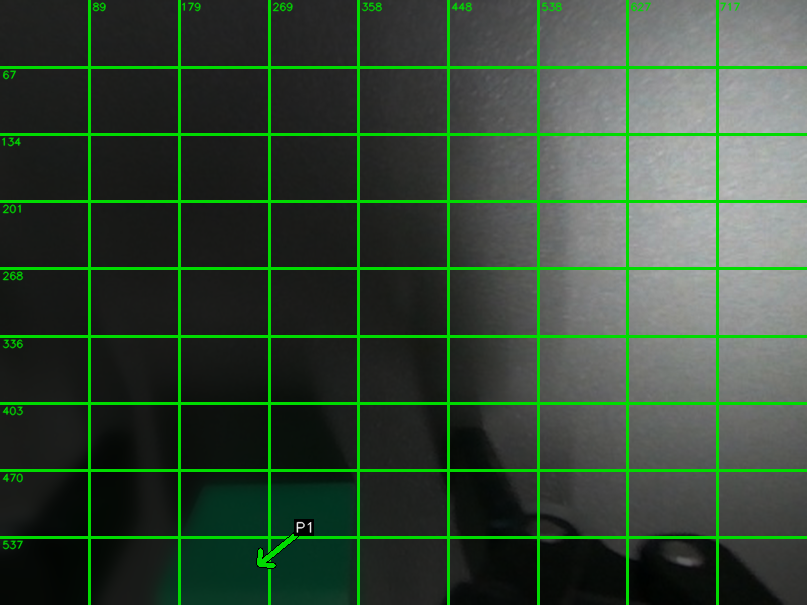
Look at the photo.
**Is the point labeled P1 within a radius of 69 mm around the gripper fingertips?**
Yes

